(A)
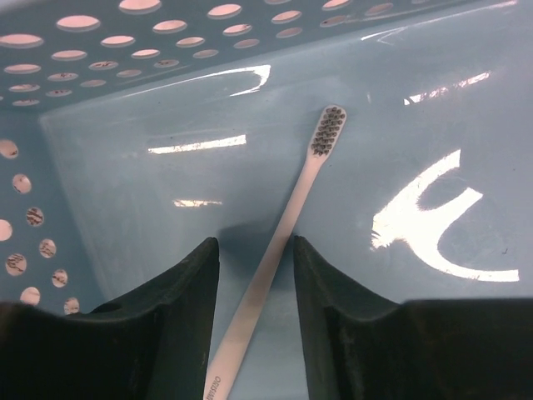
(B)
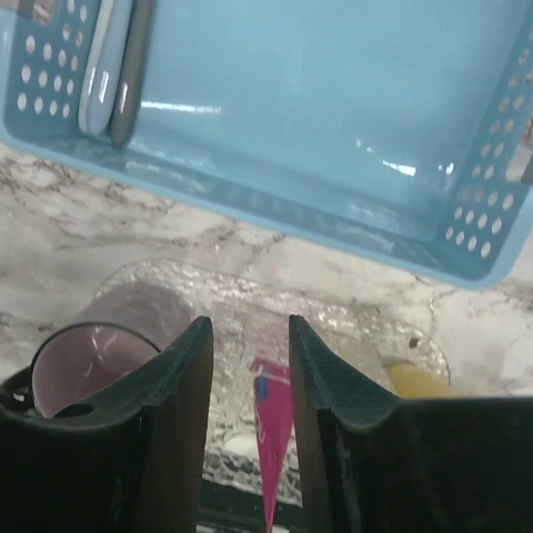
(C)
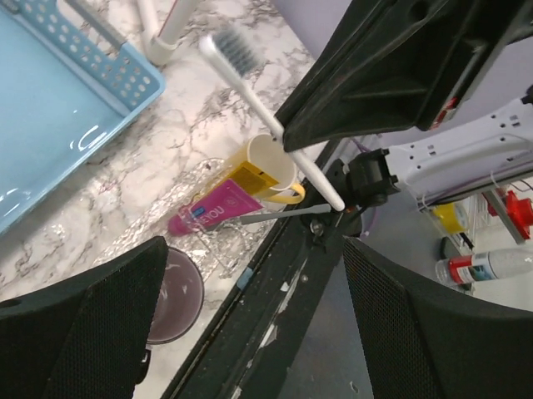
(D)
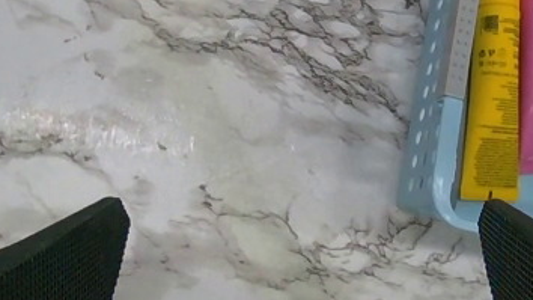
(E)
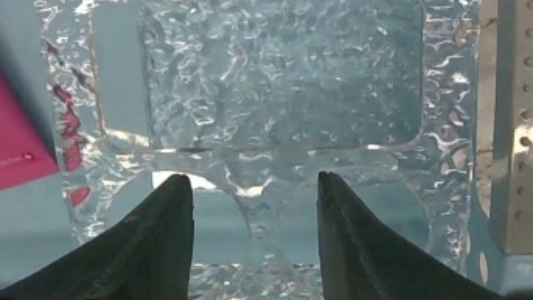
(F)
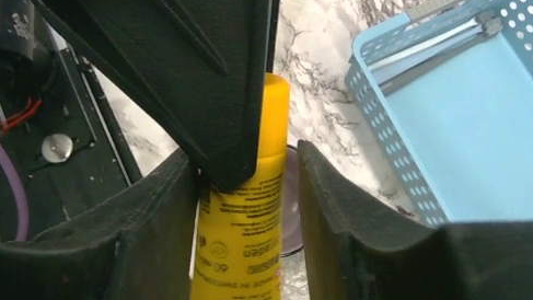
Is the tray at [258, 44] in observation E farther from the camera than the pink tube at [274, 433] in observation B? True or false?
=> false
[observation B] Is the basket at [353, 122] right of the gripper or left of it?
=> right
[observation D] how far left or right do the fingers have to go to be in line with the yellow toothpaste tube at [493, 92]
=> 11.2 cm right
